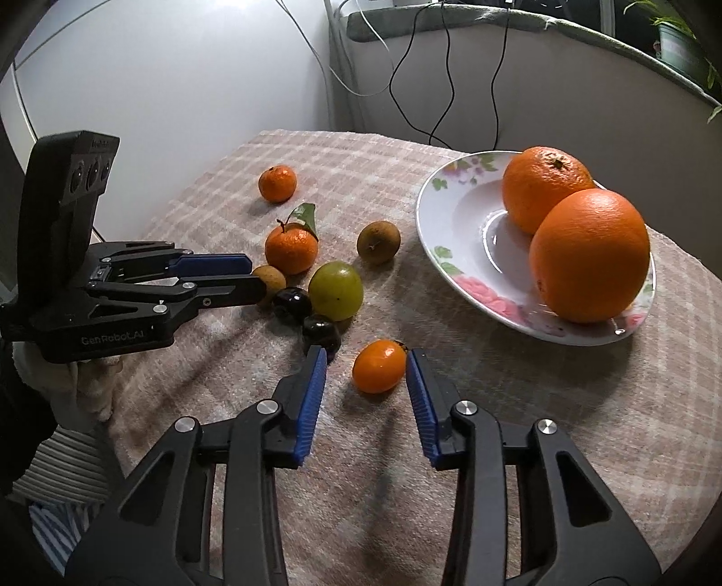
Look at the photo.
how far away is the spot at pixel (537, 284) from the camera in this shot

Its depth is about 12 centimeters.

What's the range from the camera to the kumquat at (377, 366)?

It's about 13 centimeters away.

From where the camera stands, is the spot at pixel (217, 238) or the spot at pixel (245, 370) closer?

The spot at pixel (245, 370).

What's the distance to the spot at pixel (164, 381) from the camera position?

It's 16 centimeters away.

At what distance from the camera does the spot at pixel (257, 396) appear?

Its depth is about 14 centimeters.

